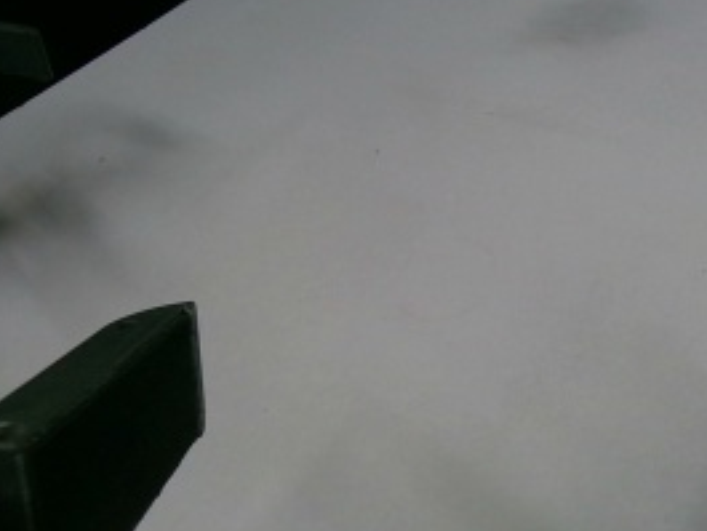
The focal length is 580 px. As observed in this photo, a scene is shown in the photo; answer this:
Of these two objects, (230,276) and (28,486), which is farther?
(230,276)

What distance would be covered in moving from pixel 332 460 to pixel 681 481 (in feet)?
0.335

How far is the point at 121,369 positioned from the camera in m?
0.073

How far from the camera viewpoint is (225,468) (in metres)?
0.200

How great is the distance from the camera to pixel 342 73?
35.1 cm

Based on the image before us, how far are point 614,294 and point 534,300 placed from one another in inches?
1.03

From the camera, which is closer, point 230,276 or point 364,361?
point 364,361

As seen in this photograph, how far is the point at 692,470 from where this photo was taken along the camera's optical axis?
0.456 feet

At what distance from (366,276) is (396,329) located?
0.032 meters

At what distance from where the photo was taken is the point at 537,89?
0.267 m

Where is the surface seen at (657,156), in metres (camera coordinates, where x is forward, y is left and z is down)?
(0.211, -0.117, -0.042)

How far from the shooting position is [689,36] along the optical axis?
24.9 centimetres

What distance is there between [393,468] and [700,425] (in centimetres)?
8.8

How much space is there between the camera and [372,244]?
0.243 meters

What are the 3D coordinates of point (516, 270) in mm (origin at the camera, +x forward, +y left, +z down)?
(204, -59, 2)

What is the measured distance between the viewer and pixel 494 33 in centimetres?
31.5

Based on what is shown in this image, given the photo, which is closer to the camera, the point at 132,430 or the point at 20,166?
the point at 132,430

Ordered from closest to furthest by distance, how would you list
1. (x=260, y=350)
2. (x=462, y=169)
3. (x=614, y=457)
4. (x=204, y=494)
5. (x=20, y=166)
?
(x=614, y=457) < (x=204, y=494) < (x=260, y=350) < (x=462, y=169) < (x=20, y=166)

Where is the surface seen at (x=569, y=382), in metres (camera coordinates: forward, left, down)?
(0.168, -0.065, 0.036)

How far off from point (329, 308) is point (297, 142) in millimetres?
124

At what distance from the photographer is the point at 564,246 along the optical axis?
0.202 metres

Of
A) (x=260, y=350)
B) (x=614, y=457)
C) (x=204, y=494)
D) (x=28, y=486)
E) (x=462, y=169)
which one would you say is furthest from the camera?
(x=462, y=169)

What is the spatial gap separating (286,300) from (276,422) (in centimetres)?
5.5
